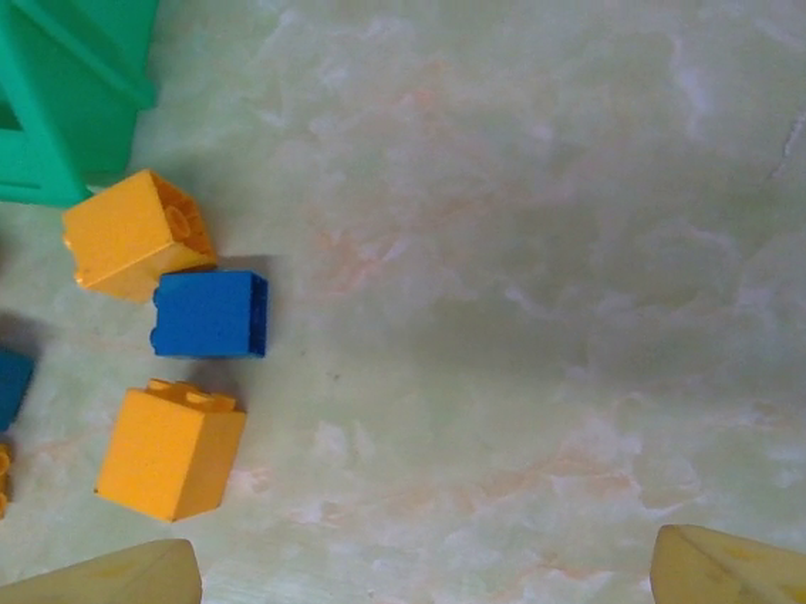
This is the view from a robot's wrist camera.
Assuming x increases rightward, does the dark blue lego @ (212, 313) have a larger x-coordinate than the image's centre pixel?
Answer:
no
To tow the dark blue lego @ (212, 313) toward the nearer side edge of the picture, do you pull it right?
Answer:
no
